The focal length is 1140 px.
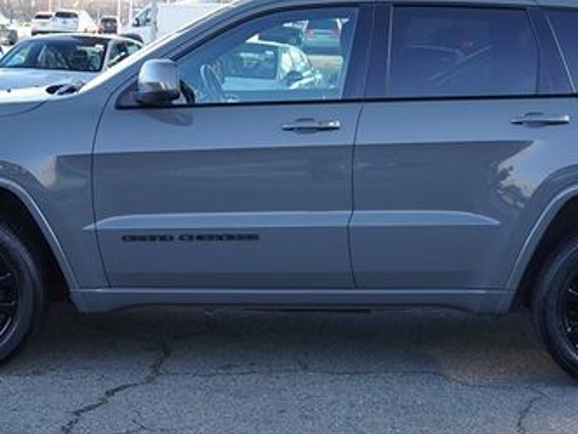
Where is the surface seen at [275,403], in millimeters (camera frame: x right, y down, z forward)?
(-62, 884, 5376)

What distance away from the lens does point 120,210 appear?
5568 mm

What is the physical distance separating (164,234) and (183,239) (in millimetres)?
96

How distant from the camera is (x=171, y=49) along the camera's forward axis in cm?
565

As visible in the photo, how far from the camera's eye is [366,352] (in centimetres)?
627

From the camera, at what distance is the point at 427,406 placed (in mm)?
5340

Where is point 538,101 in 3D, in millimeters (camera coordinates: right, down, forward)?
(1212, -557, 5513)

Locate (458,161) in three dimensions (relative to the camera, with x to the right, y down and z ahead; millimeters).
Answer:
(814, -267, 5452)

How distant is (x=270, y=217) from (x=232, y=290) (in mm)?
428

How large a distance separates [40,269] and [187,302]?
2.47ft

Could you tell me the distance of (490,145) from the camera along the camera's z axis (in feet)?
17.8

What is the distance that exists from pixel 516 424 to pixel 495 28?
195cm

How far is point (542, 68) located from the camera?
18.3 feet

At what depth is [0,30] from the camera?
60866 millimetres

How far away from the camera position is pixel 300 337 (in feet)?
21.6

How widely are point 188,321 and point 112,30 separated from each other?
195 ft

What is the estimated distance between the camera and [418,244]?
5.50m

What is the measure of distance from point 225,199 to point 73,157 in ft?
2.48
